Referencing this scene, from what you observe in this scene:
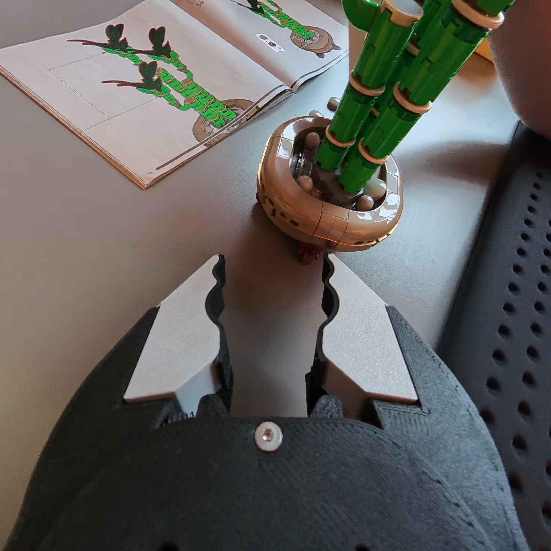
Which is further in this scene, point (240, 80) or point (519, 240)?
point (240, 80)

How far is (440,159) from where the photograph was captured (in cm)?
26.4

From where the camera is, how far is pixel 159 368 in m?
0.069

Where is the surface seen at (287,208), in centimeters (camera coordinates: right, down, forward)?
(0.7, -3.8, 13.1)

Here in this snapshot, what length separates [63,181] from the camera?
16.2 centimetres

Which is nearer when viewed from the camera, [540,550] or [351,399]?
[351,399]

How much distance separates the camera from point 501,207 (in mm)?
230

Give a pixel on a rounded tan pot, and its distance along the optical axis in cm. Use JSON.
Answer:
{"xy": [301, 205], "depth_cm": 13.1}

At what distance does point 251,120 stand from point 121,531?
26.9cm

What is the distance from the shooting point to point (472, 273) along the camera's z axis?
7.71 inches

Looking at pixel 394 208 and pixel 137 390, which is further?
pixel 394 208

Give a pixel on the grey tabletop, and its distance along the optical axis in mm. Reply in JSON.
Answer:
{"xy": [74, 238], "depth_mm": 150}

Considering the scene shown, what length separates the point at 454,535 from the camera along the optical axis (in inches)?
1.49

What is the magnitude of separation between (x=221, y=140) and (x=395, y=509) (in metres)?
0.243

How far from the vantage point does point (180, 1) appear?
264 mm

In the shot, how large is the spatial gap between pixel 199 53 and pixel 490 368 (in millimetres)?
372

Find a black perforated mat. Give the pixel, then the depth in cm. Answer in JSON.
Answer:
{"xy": [512, 328], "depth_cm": 16.9}

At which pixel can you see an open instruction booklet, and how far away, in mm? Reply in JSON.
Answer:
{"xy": [143, 98], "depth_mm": 205}

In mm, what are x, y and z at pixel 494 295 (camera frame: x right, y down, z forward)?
(170, 15, 179)

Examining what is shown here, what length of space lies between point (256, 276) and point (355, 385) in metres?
0.113

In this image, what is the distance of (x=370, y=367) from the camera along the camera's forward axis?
6.8 centimetres
